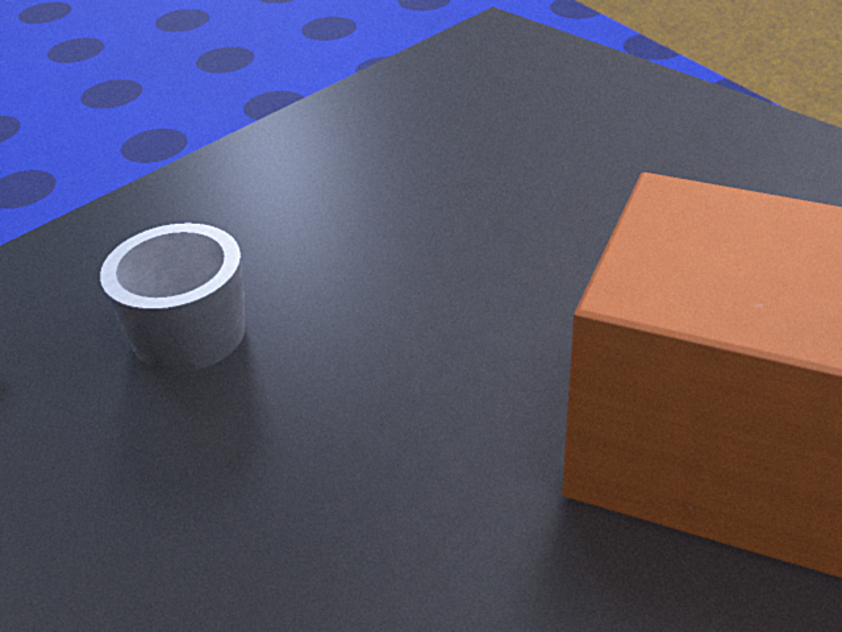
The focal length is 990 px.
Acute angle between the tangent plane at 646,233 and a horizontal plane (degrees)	0
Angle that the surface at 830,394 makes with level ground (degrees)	90
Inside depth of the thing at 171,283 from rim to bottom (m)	0.017
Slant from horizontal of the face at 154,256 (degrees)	85
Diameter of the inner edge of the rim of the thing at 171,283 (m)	0.026
